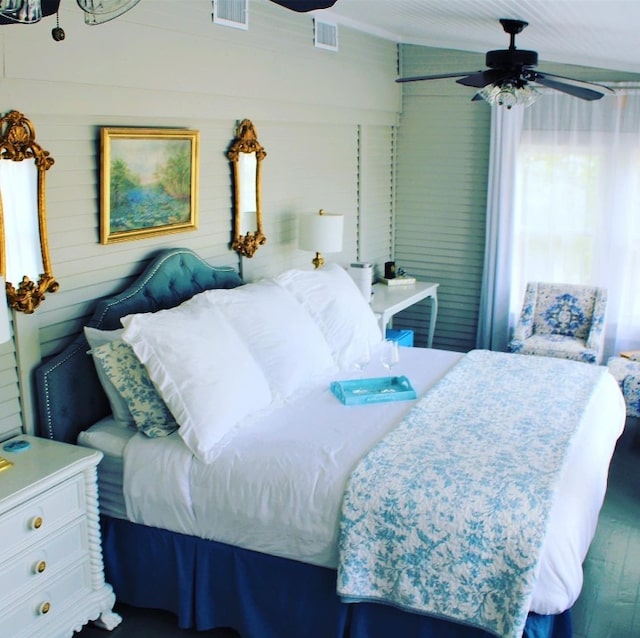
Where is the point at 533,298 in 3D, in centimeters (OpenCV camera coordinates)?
(158, -15, 590)

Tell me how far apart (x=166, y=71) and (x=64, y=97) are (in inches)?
26.2

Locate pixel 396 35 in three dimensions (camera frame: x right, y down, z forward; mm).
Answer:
(574, -2126, 5973)

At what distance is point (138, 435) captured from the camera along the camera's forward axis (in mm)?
3225

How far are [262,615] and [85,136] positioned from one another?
2101 millimetres

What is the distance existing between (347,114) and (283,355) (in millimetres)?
2454

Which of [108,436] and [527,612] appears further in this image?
[108,436]

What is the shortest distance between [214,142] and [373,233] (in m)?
2.20

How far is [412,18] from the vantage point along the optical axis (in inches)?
191

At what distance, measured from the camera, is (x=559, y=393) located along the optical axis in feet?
12.3

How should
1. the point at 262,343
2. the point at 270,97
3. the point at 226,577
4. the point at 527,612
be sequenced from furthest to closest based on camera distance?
the point at 270,97
the point at 262,343
the point at 226,577
the point at 527,612

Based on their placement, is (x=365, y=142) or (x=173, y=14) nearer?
(x=173, y=14)

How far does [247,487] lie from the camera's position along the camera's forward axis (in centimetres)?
297

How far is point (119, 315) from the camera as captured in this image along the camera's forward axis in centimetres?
352

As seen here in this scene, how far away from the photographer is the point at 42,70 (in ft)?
10.0

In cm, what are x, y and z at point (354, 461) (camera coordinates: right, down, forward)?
(13, 53, 298)

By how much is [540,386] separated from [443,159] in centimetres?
298

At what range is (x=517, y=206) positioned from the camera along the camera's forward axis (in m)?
6.13

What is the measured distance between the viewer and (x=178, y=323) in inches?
129

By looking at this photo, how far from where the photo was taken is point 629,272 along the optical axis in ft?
19.2

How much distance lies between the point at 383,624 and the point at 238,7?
312cm

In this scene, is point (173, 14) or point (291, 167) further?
point (291, 167)

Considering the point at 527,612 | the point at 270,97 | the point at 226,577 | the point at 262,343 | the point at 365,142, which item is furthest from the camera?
the point at 365,142
